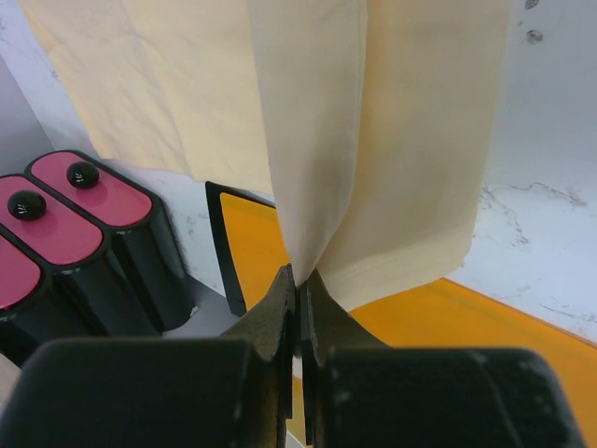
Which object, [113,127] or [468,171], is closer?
[468,171]

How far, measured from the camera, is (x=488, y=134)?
0.16 m

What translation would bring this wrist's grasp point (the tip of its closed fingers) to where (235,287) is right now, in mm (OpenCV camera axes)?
(-70, 46, 234)

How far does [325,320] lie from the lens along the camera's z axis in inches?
3.42

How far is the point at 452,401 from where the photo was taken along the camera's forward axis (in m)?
0.03

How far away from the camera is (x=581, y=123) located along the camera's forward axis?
0.14 metres

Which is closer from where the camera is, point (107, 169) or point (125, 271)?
point (125, 271)

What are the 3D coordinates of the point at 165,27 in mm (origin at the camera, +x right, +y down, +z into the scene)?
(-89, -127, 232)

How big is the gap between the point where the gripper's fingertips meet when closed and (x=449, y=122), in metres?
0.09

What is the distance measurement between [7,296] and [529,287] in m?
0.38

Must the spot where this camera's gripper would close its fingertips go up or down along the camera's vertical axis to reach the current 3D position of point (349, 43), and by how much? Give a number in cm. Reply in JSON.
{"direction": "up", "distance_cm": 8.9}

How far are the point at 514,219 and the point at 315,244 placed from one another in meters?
0.10

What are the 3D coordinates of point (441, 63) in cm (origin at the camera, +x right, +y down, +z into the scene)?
(5.4, -6.4, 14.3)

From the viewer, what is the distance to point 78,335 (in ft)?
1.16

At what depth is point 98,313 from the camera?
0.36 metres

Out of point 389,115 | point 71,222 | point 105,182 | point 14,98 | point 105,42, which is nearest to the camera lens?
point 389,115

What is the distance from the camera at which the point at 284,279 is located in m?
0.12

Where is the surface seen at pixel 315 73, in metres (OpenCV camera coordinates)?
(0.005, -0.061, 0.146)

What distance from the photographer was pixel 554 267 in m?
0.18

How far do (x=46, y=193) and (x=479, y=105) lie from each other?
41.9cm

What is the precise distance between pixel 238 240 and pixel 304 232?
19.0cm

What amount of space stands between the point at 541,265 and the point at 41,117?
547 millimetres

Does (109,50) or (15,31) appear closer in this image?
(109,50)

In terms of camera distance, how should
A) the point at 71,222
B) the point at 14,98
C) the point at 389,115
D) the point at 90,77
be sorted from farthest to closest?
the point at 14,98 > the point at 71,222 > the point at 90,77 > the point at 389,115

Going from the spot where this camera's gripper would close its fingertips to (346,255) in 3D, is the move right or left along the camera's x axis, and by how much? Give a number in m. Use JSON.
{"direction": "right", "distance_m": 0.022}

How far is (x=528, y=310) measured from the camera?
0.657 feet

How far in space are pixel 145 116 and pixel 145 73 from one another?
0.04m
